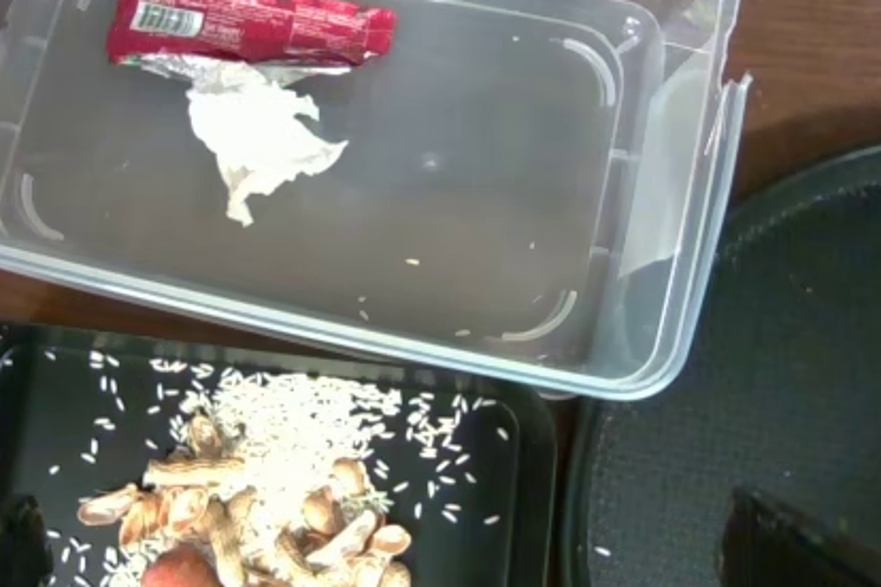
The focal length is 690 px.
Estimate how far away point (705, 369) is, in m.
0.31
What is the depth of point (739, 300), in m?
0.31
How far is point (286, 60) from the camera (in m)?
0.34
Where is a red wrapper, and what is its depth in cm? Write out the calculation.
Position in the image: (201, 13)
Endpoints: (118, 10), (392, 13)
Apparent span = sqrt((392 - 118)^2 + (13 - 10)^2) = 274 px
True span ≈ 13.7 cm
Distance = focal length * true span / apparent span = 690 * 13.7 / 274 = 34.5 cm
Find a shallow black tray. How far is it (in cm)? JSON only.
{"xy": [11, 400], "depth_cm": 33.1}
